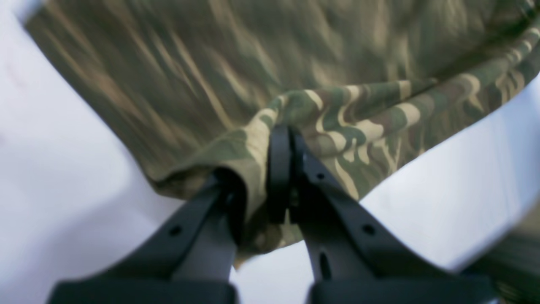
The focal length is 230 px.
[request] Tell me the distance from the camera to the point at <125, 240>. Measure in cm.
[reply] 24.7
[request] How far from the camera would you say the point at <504, 118> is, in cm?
[reply] 26.8
[request] If you measured straight from the point at <409, 195> to the point at <31, 130> with a ruler, what would you get, in cm?
[reply] 43.8
[request] Give an estimate of the distance between the point at <9, 131> and the point at <504, 118>. Measure in cm.
[reply] 57.7
[request] How far away does the point at <409, 195> sit from the point where this was shot, in cm?
[reply] 26.2
[request] distance camera the point at <459, 260>
Measure in cm.
[reply] 25.7
[request] I'd like to know the distance between the point at <76, 137> and the point at <125, 240>. Measure in cm.
[reply] 12.7
[request] Tell me if the point at <76, 137> is beyond 10 centimeters from the camera.
[reply] yes
